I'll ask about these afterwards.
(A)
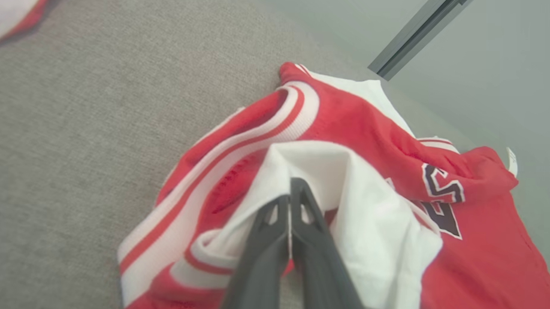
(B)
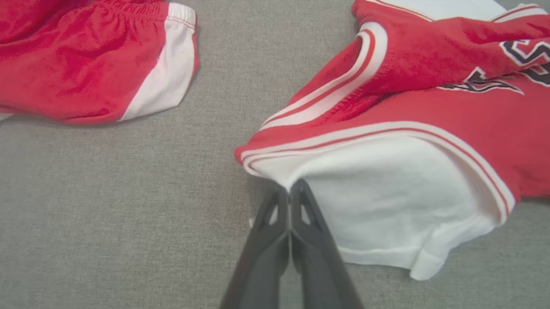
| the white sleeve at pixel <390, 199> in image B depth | 14.1 centimeters |
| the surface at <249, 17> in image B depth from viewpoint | 26.9 centimeters |
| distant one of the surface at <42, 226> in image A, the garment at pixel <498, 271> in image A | the garment at pixel <498, 271> in image A |
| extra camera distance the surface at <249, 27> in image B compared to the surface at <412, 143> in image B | 13.0 centimeters |
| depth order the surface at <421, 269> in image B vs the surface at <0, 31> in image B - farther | the surface at <0, 31> in image B |
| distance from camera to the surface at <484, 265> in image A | 22.3 centimeters |
